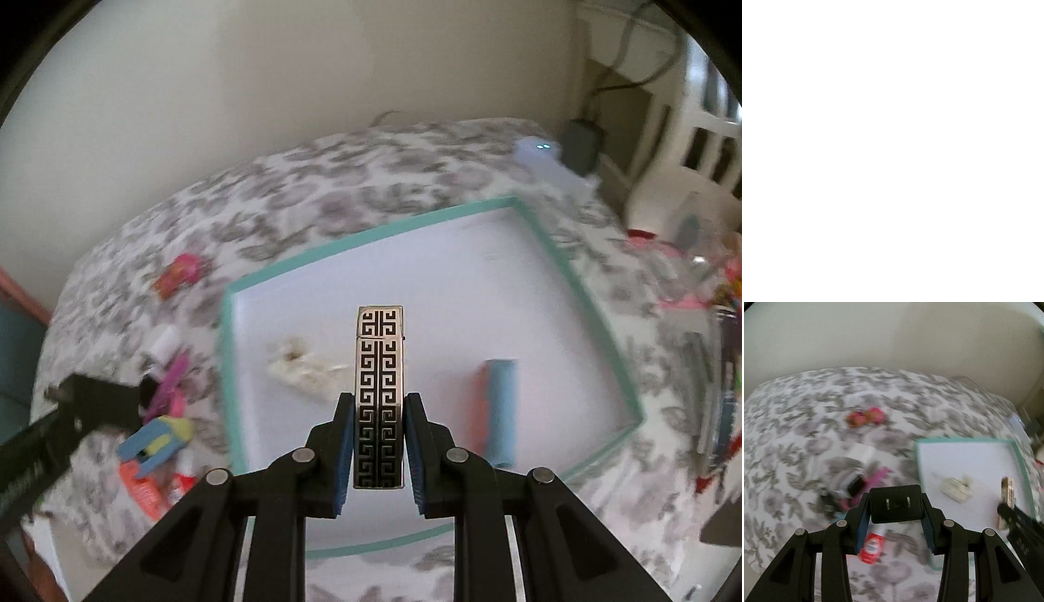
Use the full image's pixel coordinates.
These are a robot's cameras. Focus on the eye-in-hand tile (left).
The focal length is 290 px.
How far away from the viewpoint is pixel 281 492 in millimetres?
60

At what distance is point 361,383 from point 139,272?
46.3cm

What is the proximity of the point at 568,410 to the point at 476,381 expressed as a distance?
0.078 metres

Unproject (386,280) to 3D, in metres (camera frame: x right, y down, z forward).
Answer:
(0.008, -0.039, 0.243)

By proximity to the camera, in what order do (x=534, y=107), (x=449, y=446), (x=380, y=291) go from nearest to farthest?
1. (x=449, y=446)
2. (x=380, y=291)
3. (x=534, y=107)

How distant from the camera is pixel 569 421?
168mm

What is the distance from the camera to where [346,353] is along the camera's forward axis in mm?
222

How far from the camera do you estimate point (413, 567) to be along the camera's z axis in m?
0.146

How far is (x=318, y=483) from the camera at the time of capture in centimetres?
6.9

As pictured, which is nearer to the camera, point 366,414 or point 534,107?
point 366,414

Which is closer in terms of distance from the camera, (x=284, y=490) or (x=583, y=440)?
(x=284, y=490)

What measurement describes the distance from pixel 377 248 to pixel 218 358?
18.3 cm

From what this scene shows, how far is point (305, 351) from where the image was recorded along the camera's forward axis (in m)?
0.179

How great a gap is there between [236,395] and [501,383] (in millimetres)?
193

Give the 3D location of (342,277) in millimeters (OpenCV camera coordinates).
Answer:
(-31, -44, 253)

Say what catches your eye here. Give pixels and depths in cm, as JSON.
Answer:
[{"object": "silver lighter", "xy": [380, 351], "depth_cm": 12.0}]

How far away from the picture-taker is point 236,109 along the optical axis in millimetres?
340

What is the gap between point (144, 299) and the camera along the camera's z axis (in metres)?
0.309
